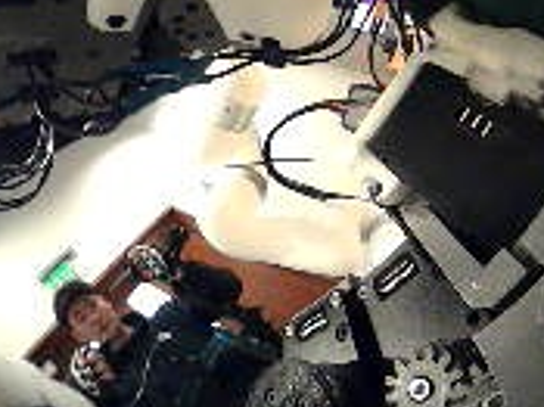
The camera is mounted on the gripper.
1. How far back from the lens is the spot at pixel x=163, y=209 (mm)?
About 1732 millimetres
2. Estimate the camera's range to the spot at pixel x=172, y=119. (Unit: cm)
About 222.4 centimetres
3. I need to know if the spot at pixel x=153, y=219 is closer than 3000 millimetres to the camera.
Yes
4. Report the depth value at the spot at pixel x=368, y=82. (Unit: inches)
About 84.2 inches
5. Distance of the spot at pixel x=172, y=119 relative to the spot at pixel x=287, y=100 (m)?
About 1.215 metres
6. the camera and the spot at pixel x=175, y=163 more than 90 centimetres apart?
Yes
